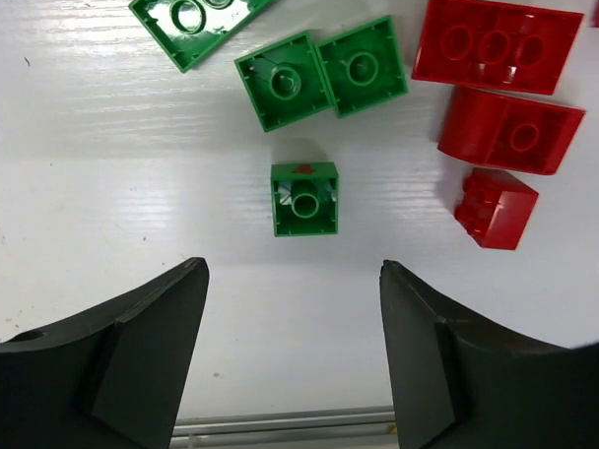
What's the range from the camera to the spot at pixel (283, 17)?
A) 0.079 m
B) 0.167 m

B

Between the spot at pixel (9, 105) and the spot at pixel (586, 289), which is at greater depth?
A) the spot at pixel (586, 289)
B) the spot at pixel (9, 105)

A

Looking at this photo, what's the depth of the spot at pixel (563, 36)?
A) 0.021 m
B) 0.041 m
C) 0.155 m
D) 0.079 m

C

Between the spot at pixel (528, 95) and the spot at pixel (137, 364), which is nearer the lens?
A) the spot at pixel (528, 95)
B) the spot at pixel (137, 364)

B

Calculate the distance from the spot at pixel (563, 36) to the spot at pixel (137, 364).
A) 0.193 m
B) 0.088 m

A

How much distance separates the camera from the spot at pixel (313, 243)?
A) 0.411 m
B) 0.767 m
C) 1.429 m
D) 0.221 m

D

